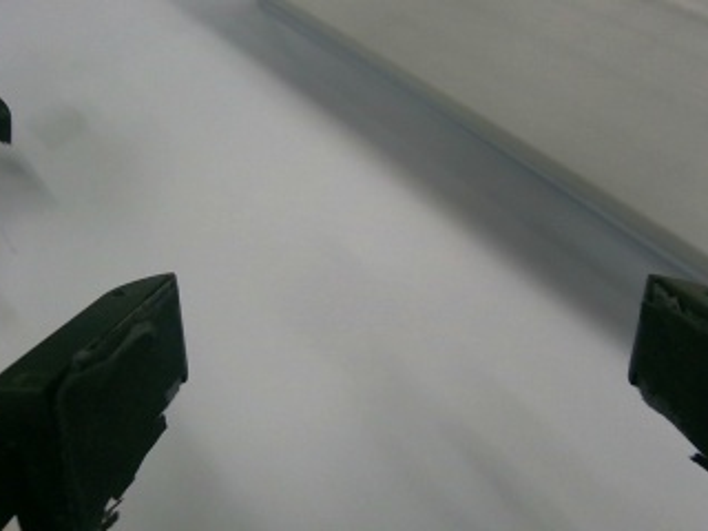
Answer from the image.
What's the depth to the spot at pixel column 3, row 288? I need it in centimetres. 22.4 cm from the camera.
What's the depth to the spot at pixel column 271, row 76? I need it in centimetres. That's 28.1 cm.
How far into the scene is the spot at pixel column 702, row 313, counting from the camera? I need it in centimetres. Somewhere near 7.5 cm.
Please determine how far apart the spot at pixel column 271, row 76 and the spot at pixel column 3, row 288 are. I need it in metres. It's about 0.175 m.
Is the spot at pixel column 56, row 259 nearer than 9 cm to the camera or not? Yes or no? no
